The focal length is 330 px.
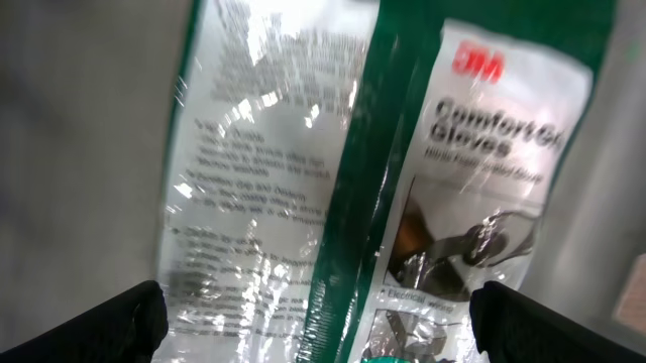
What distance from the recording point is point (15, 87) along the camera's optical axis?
0.10 meters

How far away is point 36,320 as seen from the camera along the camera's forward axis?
12.4cm

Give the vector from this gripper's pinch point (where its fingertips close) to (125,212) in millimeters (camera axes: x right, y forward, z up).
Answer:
(-71, 22, 23)

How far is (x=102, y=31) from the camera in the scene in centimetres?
10.2

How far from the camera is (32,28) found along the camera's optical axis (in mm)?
100

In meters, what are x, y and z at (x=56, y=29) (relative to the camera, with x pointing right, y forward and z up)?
(-0.083, 0.100, 0.047)

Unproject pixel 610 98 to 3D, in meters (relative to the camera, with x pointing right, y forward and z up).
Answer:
(0.108, 0.122, 0.032)

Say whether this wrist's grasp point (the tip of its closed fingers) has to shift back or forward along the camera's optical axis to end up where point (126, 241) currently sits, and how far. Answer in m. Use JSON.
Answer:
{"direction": "forward", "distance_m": 0.025}

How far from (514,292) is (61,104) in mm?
148

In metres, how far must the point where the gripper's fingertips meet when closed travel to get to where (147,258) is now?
0.07

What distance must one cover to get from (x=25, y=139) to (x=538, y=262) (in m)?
0.20

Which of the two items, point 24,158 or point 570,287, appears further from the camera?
point 570,287

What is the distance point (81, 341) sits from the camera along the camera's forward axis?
6.4cm

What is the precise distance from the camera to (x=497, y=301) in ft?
0.29

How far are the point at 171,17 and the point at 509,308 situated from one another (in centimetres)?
12.9

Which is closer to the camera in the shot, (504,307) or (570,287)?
(504,307)

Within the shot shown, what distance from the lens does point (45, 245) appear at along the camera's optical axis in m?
0.12

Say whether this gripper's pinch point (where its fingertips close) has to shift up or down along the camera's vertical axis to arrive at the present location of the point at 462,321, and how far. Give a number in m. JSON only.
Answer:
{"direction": "down", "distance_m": 0.022}

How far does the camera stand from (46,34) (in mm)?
101

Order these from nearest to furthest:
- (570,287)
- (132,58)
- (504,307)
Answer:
(504,307)
(132,58)
(570,287)

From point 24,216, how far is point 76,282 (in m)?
0.03

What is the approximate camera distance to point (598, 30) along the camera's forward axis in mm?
119

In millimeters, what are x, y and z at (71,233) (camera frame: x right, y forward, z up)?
(-92, 118, -19)

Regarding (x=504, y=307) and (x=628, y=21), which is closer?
(x=504, y=307)

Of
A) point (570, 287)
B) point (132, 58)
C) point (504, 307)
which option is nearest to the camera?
point (504, 307)

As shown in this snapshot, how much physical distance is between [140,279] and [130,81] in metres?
0.07
